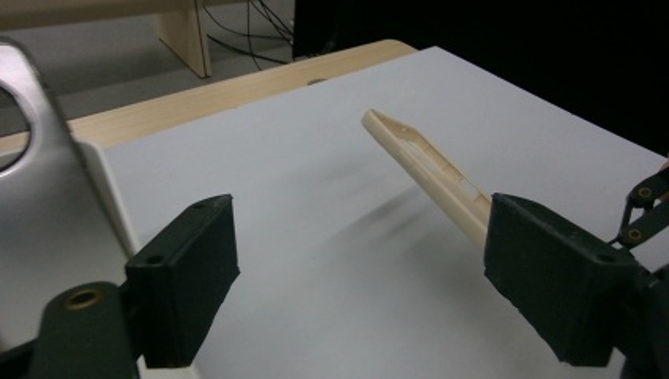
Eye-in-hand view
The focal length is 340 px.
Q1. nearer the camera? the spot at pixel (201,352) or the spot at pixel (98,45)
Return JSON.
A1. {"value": "spot at pixel (201,352)"}

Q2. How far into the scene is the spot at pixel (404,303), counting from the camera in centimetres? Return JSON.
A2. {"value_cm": 25.4}

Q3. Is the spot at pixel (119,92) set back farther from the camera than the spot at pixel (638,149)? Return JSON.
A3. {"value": true}

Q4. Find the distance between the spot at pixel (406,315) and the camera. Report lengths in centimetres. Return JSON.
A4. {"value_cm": 24.8}

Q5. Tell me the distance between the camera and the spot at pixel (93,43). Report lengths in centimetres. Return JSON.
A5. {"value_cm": 183.3}

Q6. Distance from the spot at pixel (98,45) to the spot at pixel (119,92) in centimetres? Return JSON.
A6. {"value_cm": 52.1}

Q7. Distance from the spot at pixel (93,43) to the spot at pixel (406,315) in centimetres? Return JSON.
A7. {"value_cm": 226.1}

